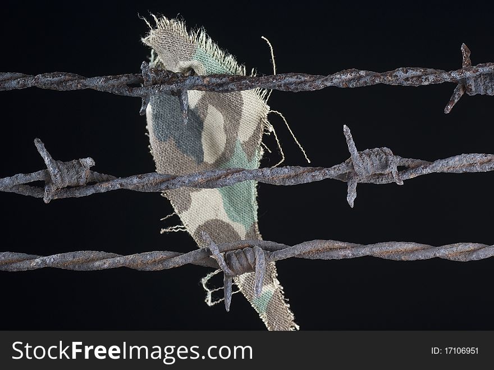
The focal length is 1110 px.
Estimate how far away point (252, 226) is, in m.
0.41
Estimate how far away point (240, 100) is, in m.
0.41
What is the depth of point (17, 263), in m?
0.36
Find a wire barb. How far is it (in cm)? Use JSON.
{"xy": [369, 165], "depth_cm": 34.0}
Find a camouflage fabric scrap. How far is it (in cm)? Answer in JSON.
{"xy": [210, 150], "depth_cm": 41.0}
